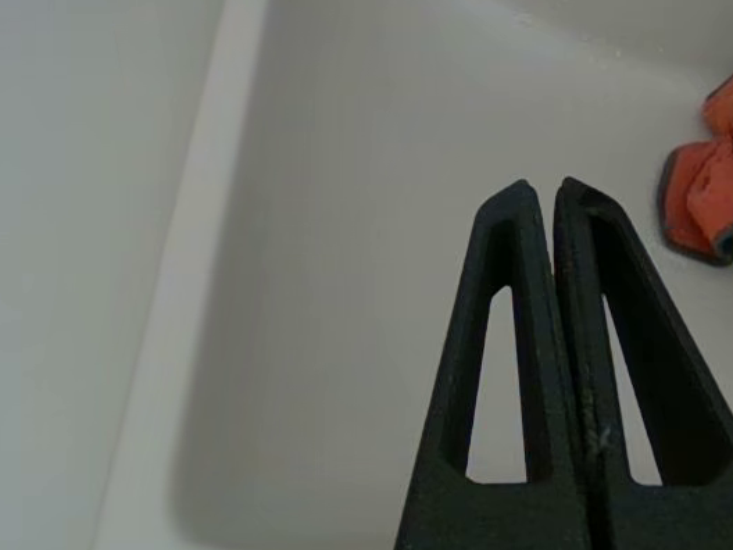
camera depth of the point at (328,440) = 31 cm
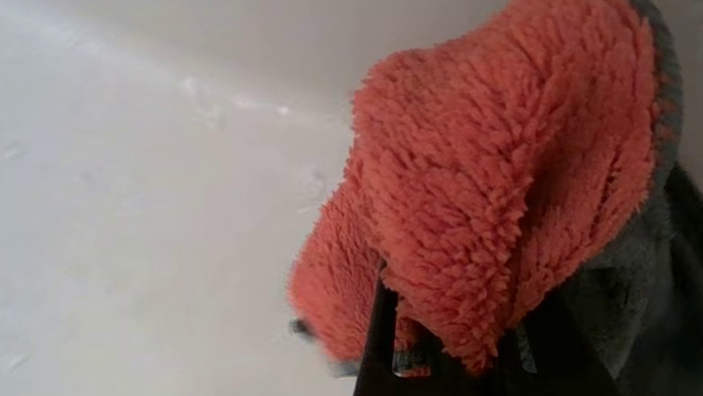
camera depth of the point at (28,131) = 23 cm
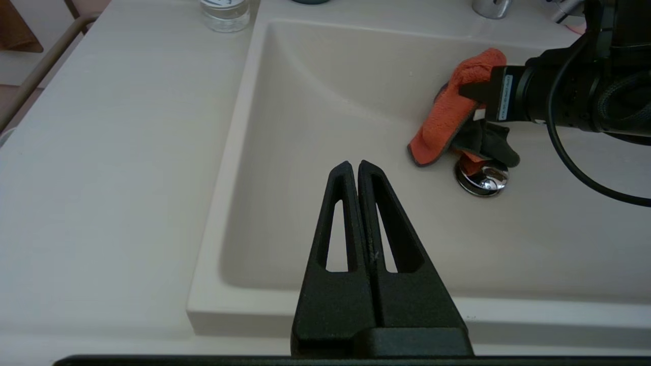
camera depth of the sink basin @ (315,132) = 42 cm
